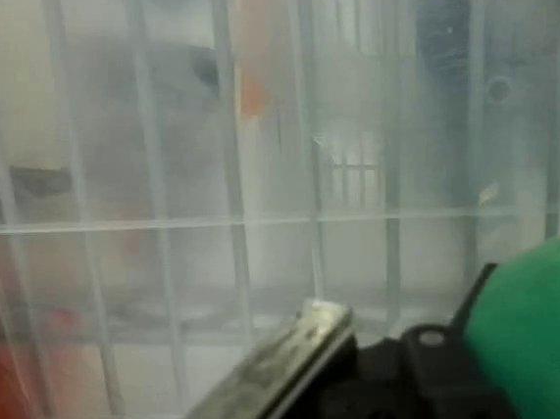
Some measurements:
Prompt: what is distance of the green plushie located at (x=558, y=340) to the camera
Answer in m. Digits only.
Response: 0.110

Prompt: Which object has the greater depth, point (x=71, y=415) or point (x=371, y=125)?
Response: point (x=71, y=415)

Prompt: Guess how far point (x=360, y=398) is from the lens. Answer in m. Digits only.
Response: 0.108

Prompt: How far away from the viewer does point (x=99, y=293) sit (m)? Digits only.
Response: 0.209

Prompt: Point (x=461, y=219) is less than 0.1 m from camera, true? Answer yes or no.
Response: no

Prompt: the depth at point (x=93, y=80) (m)? Digits only.
Response: 0.191

Prompt: From where this photo was taken, how far away is point (x=231, y=269) (m)? Digits only.
Response: 0.200

